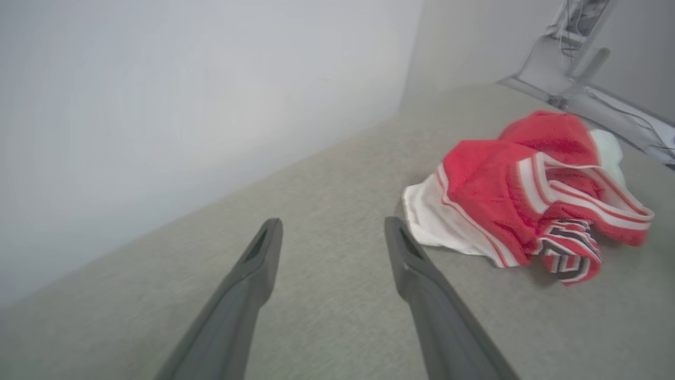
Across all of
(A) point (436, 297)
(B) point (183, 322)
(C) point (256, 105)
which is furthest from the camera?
(C) point (256, 105)

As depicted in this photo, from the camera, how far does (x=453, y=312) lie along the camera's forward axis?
0.065 metres

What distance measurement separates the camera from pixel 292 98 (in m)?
0.426

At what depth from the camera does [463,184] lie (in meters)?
0.238

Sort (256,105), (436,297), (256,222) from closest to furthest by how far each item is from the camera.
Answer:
1. (436,297)
2. (256,222)
3. (256,105)

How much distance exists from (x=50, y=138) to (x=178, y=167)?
13.6 centimetres

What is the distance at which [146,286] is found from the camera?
0.232 m

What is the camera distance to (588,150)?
0.795 feet

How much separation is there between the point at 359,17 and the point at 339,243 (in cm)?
36.5

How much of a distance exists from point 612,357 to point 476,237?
153 millimetres

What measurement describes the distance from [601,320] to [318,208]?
30.1cm

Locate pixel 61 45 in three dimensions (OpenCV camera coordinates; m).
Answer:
(-0.249, -0.126, 0.219)

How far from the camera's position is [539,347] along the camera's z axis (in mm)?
210

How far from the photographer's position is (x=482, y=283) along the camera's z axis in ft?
0.797

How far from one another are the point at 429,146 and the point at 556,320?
0.255m

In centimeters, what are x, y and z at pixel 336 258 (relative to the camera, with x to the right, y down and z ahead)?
(0.2, 7.4, 25.5)

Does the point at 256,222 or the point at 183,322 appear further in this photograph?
the point at 256,222

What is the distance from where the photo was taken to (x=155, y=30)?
10.20 inches

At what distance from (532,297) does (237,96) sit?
0.418 meters

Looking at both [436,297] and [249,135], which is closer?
[436,297]

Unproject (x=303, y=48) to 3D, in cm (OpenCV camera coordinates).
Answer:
(-4.7, -20.2, 38.4)

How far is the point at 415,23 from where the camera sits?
51.1 centimetres

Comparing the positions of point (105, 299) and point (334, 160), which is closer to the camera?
point (105, 299)
